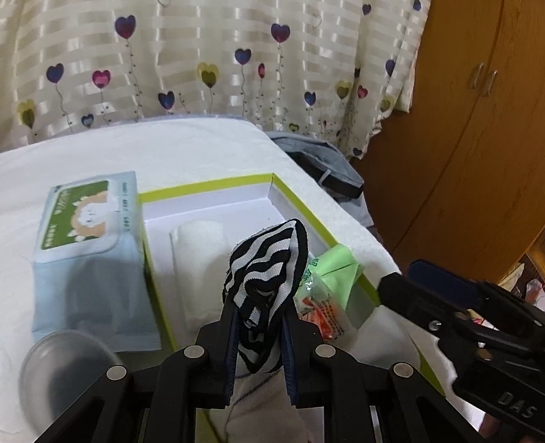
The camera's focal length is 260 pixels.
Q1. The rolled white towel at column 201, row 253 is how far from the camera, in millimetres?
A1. 192mm.

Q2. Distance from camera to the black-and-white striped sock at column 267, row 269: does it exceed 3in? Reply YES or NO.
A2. YES.

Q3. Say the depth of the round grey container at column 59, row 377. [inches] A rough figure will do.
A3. 3in.

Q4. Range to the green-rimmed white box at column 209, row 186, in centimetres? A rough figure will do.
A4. 25cm.

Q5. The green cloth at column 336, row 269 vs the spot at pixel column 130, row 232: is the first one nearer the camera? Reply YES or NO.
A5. NO.

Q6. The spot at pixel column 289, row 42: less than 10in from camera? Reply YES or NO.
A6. NO.

